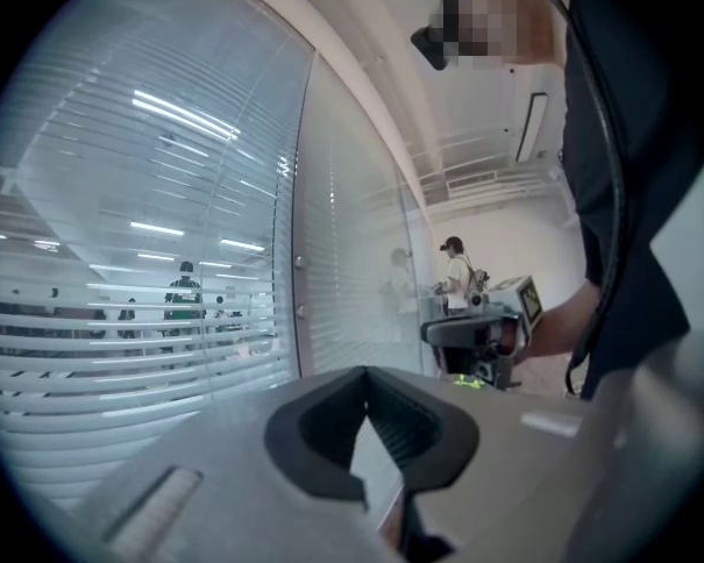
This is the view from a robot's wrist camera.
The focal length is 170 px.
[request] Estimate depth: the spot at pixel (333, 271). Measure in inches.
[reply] ~18.2 inches
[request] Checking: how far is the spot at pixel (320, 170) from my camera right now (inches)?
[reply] ~18.3 inches
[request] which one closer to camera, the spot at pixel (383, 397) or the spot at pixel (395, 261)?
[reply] the spot at pixel (383, 397)
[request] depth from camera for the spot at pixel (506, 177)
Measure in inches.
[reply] ~91.1 inches
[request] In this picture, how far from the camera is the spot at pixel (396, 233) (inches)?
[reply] ~39.8 inches
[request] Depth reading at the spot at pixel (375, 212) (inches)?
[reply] ~30.5 inches
